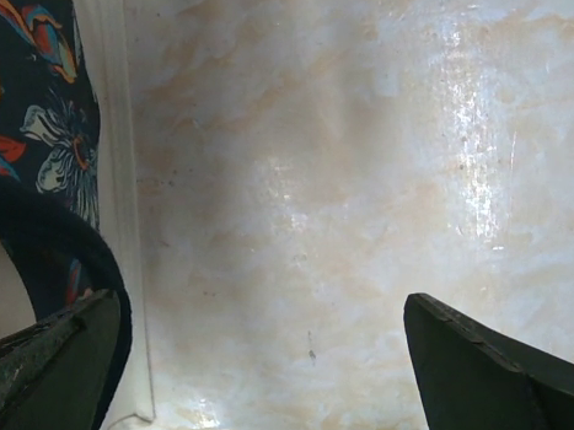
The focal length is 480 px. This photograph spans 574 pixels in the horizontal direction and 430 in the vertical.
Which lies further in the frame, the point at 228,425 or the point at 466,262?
the point at 228,425

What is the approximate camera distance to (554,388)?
7.5 centimetres

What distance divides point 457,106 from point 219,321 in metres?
0.193

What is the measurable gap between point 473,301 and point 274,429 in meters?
0.167

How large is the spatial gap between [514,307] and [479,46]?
149mm

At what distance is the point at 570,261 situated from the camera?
0.268m

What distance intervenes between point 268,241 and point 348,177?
6.2 cm

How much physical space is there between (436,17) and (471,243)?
0.121 metres

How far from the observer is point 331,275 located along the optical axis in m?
0.292

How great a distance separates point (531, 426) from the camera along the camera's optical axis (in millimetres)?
79

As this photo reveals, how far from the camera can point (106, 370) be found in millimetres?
135

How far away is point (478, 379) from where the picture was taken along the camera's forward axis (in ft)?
0.320

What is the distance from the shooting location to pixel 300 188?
27.5 centimetres

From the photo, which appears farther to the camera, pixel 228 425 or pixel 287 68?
pixel 228 425

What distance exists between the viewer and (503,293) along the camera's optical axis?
0.918ft

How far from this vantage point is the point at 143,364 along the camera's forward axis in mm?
335

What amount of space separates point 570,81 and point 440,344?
7.19 inches

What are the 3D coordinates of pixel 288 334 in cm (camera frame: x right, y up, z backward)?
(0.1, -7.8, -31.1)

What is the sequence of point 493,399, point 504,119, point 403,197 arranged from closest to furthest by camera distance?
point 493,399 < point 504,119 < point 403,197

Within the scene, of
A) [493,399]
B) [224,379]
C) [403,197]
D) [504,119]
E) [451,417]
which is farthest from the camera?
[224,379]

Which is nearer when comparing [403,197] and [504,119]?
[504,119]

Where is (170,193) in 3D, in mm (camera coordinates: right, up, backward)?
(-70, 13, -288)

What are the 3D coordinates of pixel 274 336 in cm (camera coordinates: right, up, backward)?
(-0.8, -7.9, -31.3)
